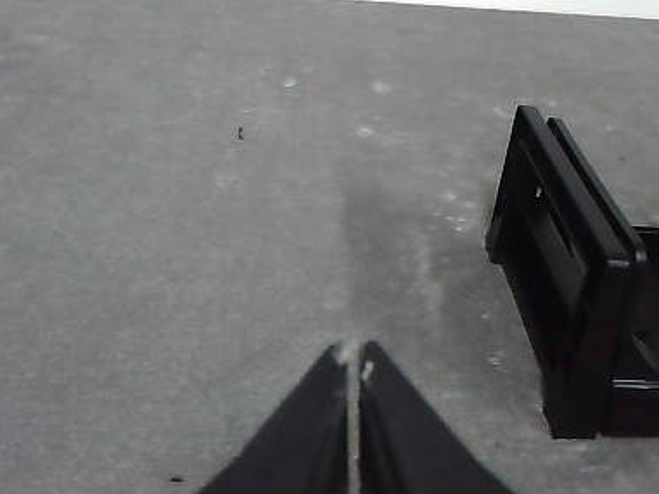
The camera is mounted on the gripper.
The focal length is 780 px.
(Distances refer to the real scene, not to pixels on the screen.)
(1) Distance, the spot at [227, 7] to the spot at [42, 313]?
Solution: about 0.40m
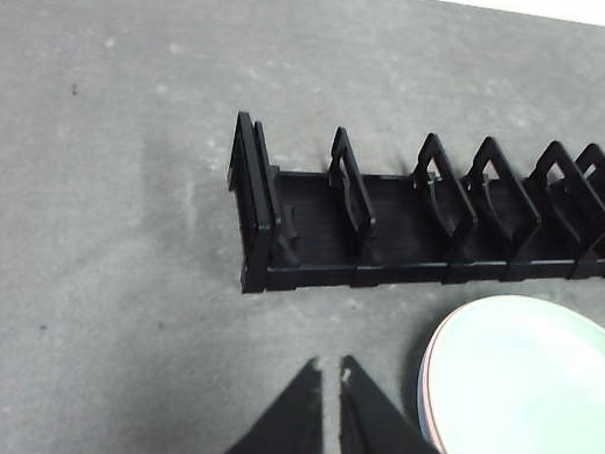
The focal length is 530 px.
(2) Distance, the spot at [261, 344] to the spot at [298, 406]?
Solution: about 0.29m
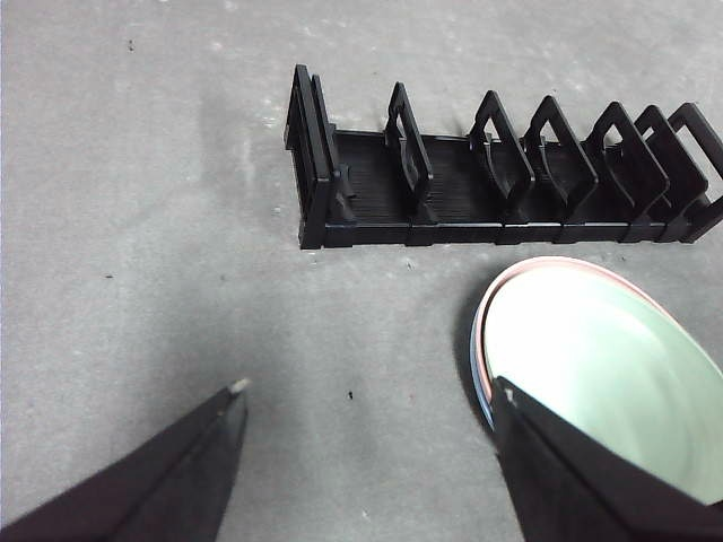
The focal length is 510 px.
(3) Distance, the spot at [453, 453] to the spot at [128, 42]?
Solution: about 0.45m
